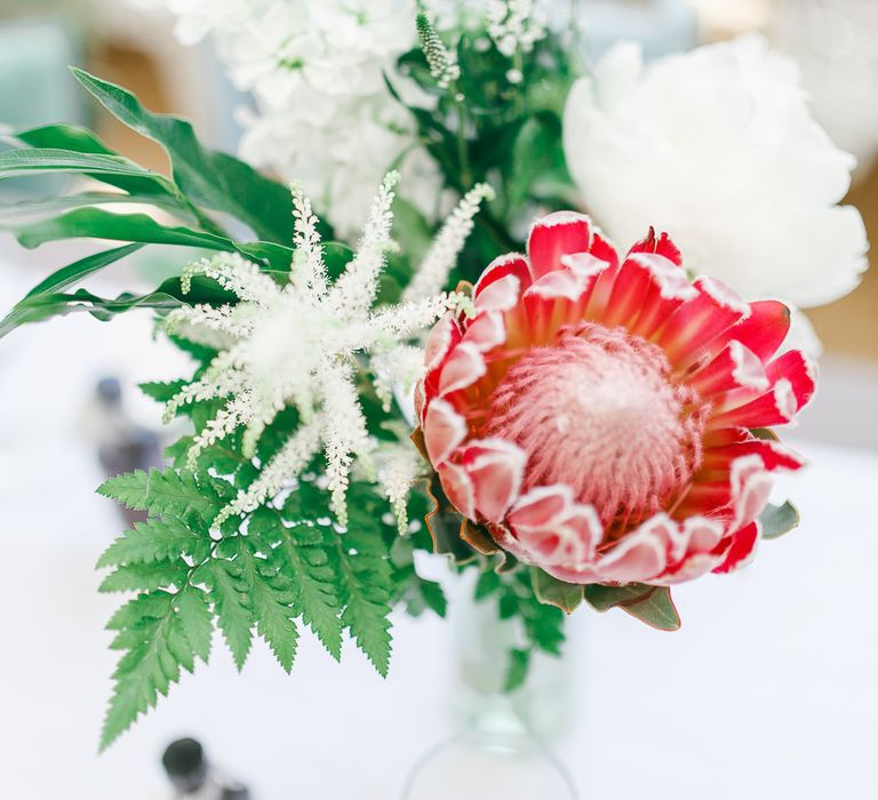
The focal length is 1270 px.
[INFO] the pink protea flower located at (612, 410) depth (from camera): 395 mm
[INFO] the long green leaf located at (143, 233) depth (from camera): 419 mm
[INFO] the white flower cluster located at (310, 358) depth (from camera): 392 mm
